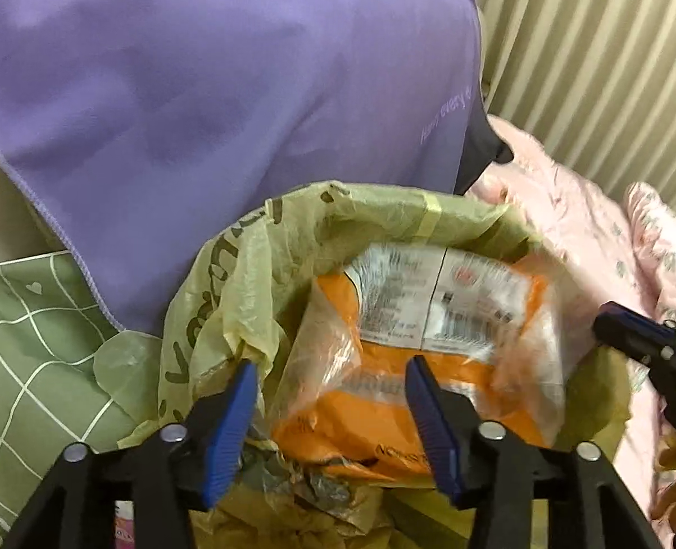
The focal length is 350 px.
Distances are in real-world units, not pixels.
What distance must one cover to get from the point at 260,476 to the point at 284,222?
10.8 cm

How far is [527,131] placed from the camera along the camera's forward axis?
1593mm

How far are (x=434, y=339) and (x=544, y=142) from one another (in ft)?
6.406

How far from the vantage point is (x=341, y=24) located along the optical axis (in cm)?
18.6

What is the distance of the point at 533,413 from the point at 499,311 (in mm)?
56

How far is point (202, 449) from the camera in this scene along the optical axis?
0.223ft

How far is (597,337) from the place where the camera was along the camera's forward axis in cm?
14.9

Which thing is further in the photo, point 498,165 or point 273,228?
point 498,165

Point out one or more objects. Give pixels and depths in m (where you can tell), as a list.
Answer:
- orange snack packet (437, 357)
- yellow-green trash bag (221, 296): 0.140 m

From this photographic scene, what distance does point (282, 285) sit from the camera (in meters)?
0.160

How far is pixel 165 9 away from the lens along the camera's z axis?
11.4 centimetres

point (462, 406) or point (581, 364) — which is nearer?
point (462, 406)

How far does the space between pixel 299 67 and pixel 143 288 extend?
15.0 cm

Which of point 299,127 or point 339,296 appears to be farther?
point 299,127

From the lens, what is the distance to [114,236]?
0.508ft

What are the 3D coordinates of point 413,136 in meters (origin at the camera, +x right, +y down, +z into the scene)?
(0.096, -0.176, 0.406)

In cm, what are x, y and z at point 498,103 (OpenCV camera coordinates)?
(87.9, -94.1, 157.5)

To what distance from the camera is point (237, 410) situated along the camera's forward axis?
0.088 meters
